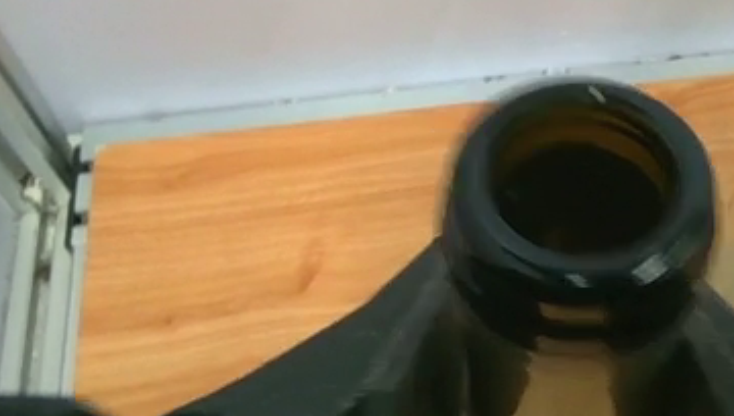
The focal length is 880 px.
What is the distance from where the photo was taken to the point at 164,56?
17.59 inches

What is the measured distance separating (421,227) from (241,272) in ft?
0.267

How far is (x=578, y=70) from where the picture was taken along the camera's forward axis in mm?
468

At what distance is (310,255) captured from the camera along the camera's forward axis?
1.361 feet

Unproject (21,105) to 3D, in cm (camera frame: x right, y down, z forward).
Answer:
(-15.6, -4.9, 44.7)

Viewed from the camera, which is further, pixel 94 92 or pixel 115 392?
pixel 94 92

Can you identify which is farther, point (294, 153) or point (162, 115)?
point (162, 115)

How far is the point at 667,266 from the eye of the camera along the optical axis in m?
0.092

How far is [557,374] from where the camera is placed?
0.341 ft

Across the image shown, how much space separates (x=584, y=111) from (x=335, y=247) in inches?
12.45

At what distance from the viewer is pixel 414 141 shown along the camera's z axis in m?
0.441

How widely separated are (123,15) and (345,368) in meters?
0.359

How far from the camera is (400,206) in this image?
423 mm

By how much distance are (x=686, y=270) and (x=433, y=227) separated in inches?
12.69

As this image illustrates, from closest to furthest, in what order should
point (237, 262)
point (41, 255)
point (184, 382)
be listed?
point (184, 382)
point (237, 262)
point (41, 255)

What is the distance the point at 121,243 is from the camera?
428 millimetres

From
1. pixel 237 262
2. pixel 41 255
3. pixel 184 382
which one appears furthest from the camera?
pixel 41 255

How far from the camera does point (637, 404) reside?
0.111 metres

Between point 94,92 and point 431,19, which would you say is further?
point 94,92

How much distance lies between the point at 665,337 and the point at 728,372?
0.013m

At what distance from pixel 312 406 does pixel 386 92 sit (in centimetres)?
38.8

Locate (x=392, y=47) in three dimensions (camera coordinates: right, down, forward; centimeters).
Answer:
(1.4, -8.1, 45.2)

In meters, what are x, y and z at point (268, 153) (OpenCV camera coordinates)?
(-0.045, -0.027, 0.446)
